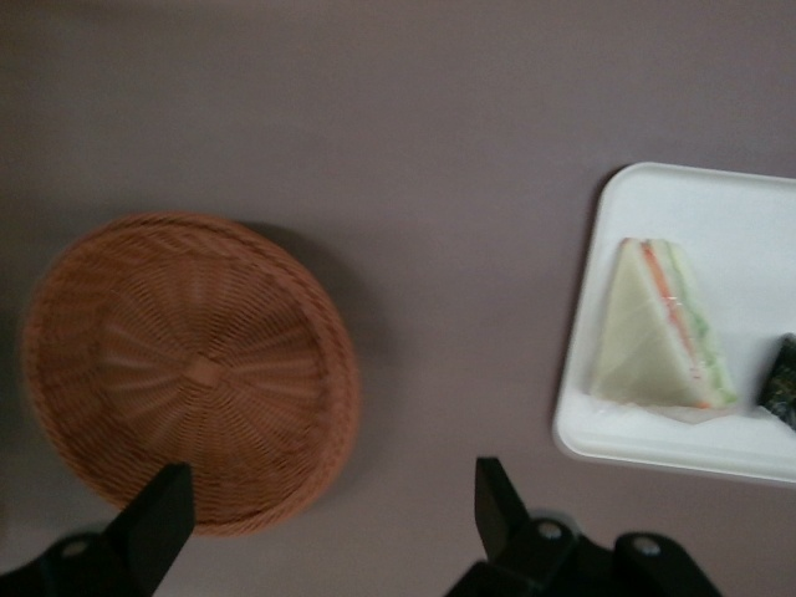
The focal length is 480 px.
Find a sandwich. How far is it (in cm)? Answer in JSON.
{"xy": [658, 328], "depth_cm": 40.2}
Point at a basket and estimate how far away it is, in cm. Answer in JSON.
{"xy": [188, 366], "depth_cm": 44.5}
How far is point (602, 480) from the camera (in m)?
0.46
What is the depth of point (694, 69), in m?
0.38
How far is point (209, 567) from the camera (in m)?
0.51
